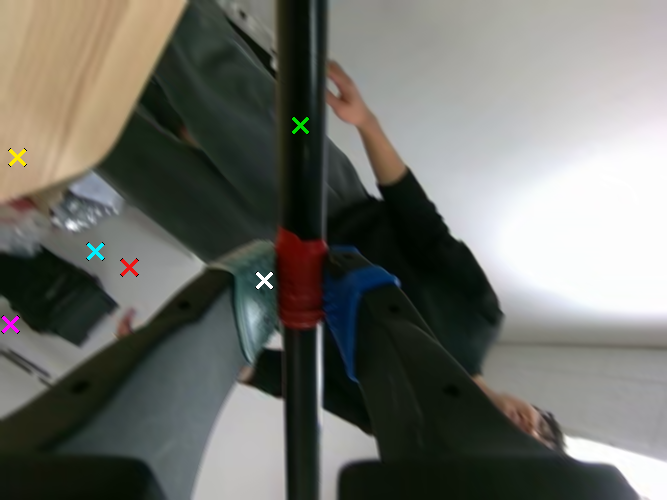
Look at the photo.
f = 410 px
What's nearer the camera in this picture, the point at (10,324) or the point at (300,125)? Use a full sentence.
In the depth comparison of the point at (10,324) and the point at (300,125), the closer one is the point at (300,125).
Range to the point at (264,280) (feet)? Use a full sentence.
Along the camera's viewing axis, the point at (264,280) is 0.4 ft out.
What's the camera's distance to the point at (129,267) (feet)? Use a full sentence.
The picture puts the point at (129,267) at a depth of 7.4 ft.
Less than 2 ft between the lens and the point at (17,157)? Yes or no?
Yes.
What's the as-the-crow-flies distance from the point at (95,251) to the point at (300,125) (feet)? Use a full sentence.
The 3D distance between the point at (95,251) and the point at (300,125) comes to 8.1 ft.
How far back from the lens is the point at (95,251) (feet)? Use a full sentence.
The point at (95,251) sits 7.2 ft from the camera.
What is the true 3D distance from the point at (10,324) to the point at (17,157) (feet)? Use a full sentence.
The Euclidean distance from the point at (10,324) to the point at (17,157) measures 8.2 ft.
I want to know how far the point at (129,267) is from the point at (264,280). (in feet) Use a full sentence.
The segment joining the point at (129,267) and the point at (264,280) has a length of 7.9 ft.
